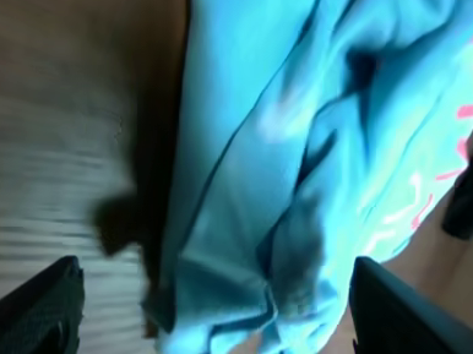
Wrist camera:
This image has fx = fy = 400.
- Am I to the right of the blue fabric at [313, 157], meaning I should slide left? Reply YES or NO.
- NO
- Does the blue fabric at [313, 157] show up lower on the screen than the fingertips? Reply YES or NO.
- NO
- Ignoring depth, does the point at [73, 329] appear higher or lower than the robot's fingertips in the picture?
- lower
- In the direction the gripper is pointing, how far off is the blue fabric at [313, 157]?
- about 2 inches
